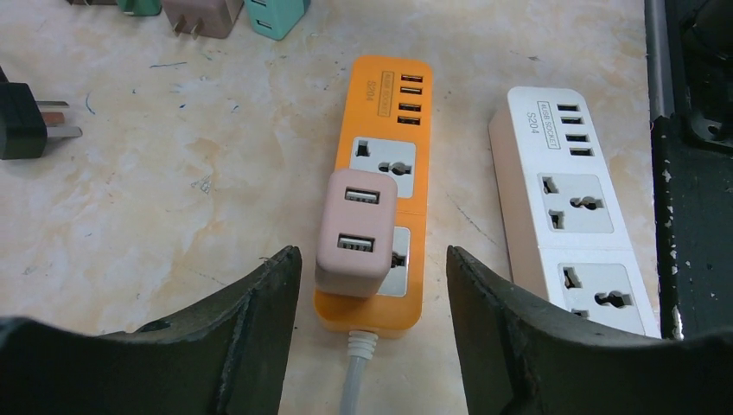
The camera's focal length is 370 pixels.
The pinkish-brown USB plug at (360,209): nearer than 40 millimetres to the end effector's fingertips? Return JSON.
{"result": true}
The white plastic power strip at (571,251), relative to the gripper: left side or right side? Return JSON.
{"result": "right"}
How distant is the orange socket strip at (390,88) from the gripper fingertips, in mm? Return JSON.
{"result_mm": 111}
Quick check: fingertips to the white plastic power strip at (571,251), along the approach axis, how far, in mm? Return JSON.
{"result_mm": 18}
